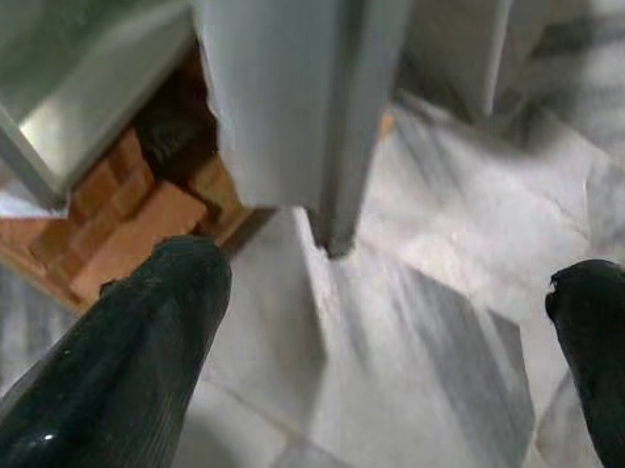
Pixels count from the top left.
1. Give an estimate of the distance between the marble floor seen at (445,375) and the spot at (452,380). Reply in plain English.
I'd say 1.2 cm.
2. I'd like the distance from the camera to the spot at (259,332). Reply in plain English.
Approximately 75.9 cm.
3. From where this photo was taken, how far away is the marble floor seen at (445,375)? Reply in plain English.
Somewhere near 75.1 cm.
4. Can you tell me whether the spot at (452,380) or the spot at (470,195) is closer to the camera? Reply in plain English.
The spot at (452,380) sits closer.
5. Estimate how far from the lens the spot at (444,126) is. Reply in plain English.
About 92.3 cm.
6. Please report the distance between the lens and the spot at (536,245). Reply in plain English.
85.1 cm or so.
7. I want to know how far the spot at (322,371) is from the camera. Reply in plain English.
Maybe 74.3 cm.
